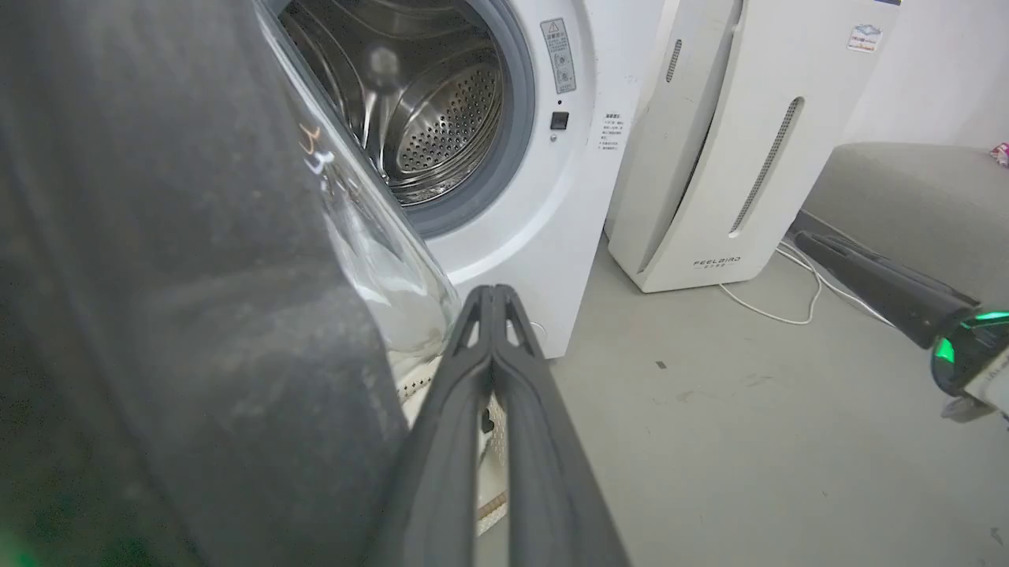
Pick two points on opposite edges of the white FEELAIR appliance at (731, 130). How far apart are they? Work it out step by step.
Actual size ≈ 40.7 cm
Edges: (649, 100), (823, 165)
Size in pixels = √((823 − 649)² + (165 − 100)²) = 186 px
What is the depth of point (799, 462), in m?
0.658
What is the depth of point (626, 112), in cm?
48.7
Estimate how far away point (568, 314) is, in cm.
70.0
